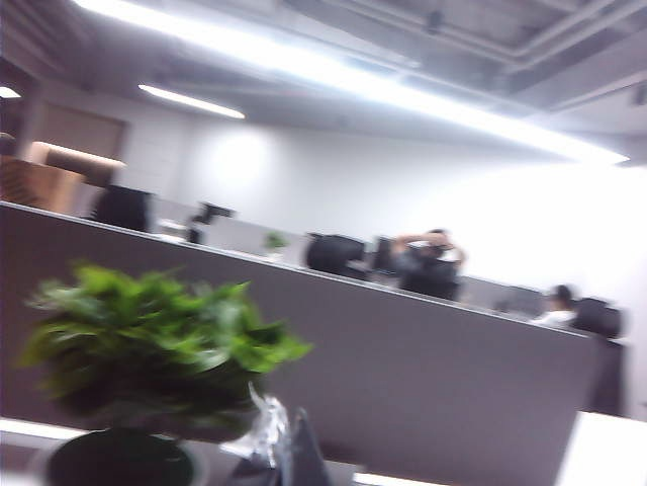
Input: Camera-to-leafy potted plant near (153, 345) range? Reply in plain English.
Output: Maybe 37.9 centimeters.
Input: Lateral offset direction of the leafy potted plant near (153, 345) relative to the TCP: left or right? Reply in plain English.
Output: Should be left.
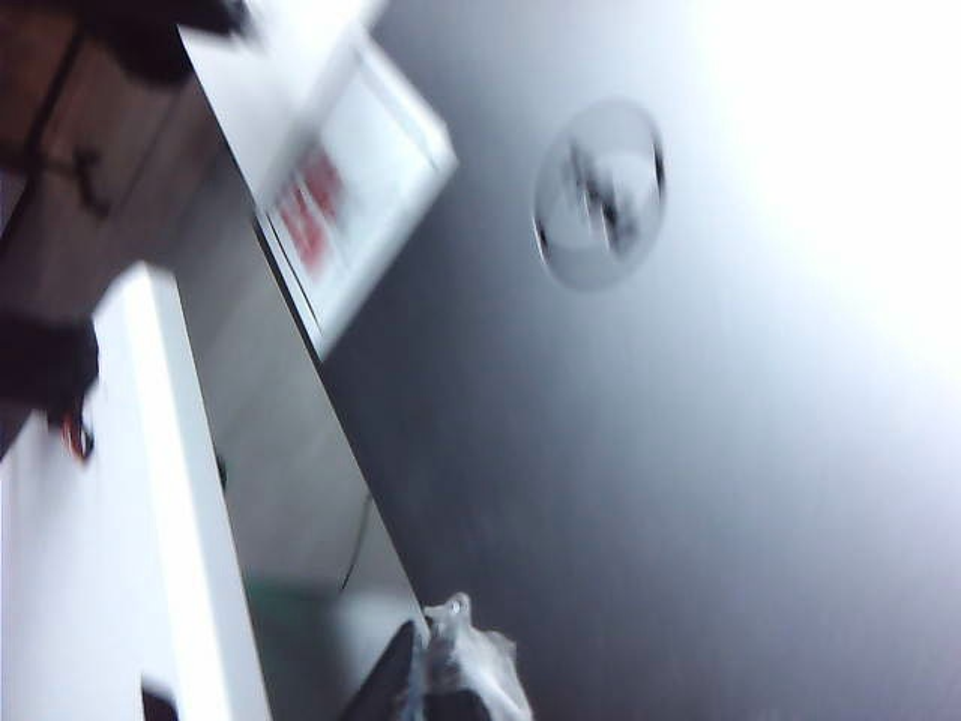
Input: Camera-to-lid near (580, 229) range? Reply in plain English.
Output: Maybe 18.8 centimeters.
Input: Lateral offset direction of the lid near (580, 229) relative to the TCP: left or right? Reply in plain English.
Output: Should be right.
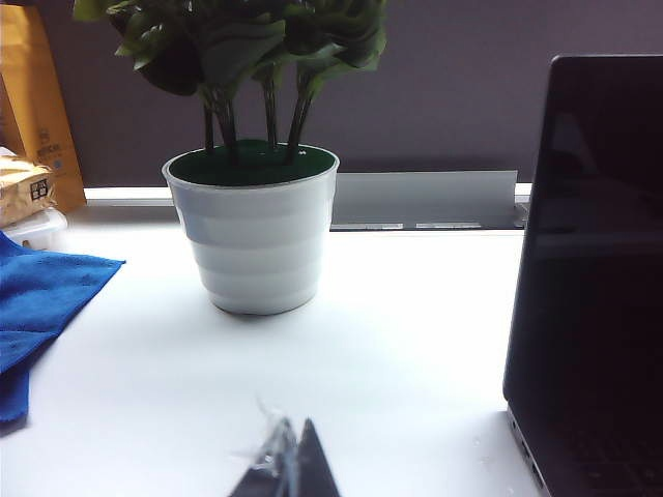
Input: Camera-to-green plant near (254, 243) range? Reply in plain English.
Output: Maybe 39.1 centimeters.
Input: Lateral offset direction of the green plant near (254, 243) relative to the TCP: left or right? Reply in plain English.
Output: Should be left.
